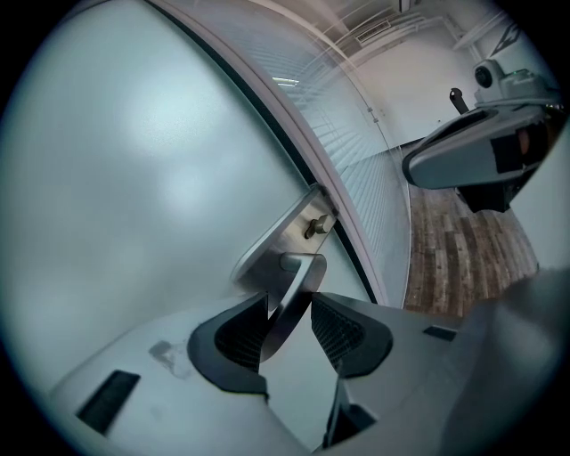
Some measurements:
| measured depth of the surface at <262, 241> (cm) | 15.1 |
| the surface at <314, 280> → the surface at <269, 208> length (cm) | 10.2 |
| distance from camera to the surface at <348, 224> (cm) | 23.5 |
| the surface at <234, 284> camera distance (cm) | 13.8 |
